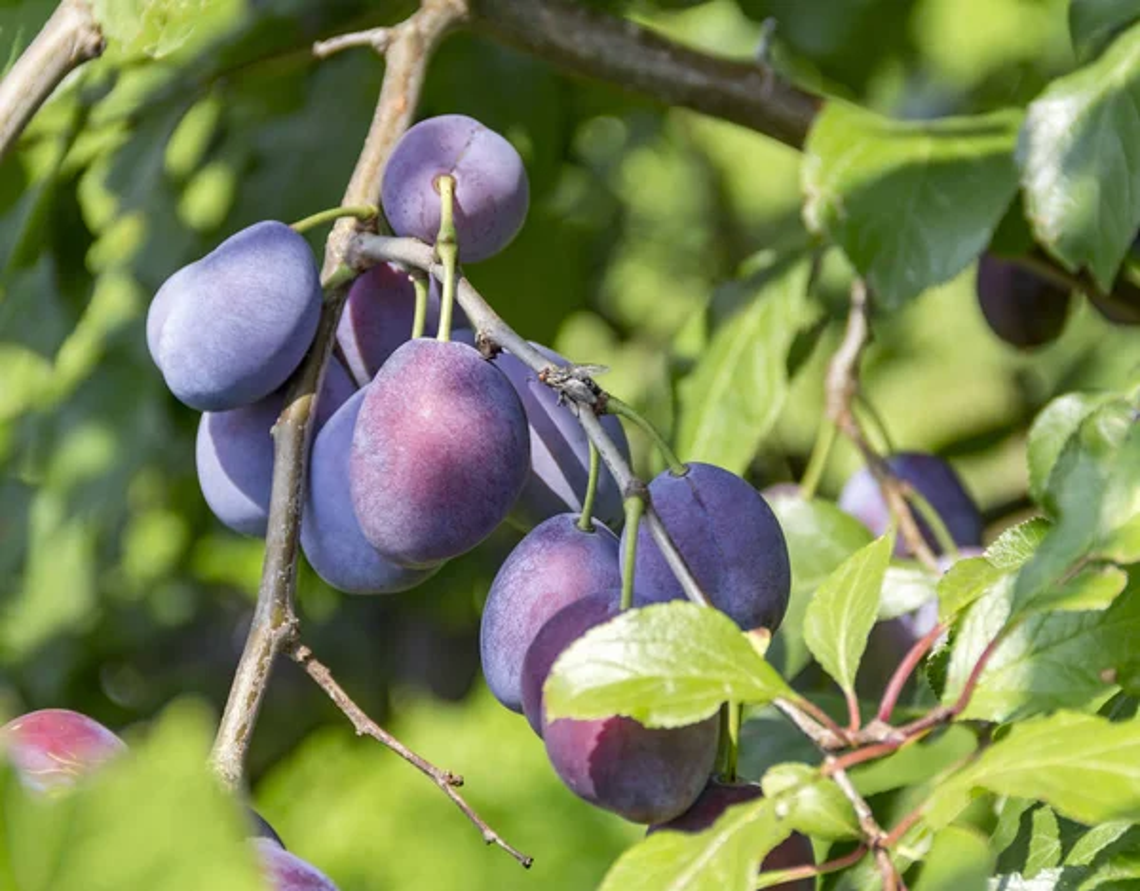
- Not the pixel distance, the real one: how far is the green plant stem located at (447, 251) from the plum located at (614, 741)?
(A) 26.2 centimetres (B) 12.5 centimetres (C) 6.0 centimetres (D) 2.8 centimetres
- B
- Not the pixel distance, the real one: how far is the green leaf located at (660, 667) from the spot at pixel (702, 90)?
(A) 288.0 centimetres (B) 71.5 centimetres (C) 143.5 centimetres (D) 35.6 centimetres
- D
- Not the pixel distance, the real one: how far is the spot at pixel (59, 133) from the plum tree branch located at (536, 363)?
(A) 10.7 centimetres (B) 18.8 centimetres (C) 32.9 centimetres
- C
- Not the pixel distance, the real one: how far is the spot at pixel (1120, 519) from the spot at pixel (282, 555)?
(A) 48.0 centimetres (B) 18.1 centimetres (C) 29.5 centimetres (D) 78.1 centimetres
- B
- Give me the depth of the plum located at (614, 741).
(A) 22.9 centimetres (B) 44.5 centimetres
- B
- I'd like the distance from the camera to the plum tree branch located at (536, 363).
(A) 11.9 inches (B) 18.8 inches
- B
